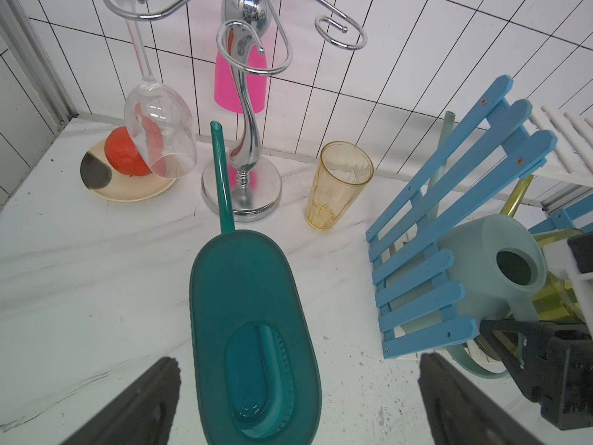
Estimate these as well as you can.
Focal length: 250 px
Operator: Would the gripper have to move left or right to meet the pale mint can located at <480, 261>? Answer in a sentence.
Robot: Relative to my fingers, the pale mint can located at <480, 261> is on my right.
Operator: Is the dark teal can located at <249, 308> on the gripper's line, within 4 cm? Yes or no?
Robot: No
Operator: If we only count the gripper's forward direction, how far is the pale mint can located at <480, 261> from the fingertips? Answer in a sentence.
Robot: To be level with the pale mint can located at <480, 261>, the gripper must still advance 15.7 cm.
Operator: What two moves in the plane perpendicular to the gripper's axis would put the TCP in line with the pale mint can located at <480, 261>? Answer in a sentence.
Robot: The in-plane displacement from the gripper axis to the pale mint can located at <480, 261> amounts to 21.0 cm to the right and 6.8 cm down.
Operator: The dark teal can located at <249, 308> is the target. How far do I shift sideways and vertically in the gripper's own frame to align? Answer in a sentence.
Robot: In gripper coordinates, pointing the fingers straight at the dark teal can located at <249, 308> calls for a shift of 2.7 cm to the left and 5.9 cm down.
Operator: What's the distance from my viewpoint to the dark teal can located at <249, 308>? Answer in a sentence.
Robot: The dark teal can located at <249, 308> appears at a camera distance of 19.8 cm.
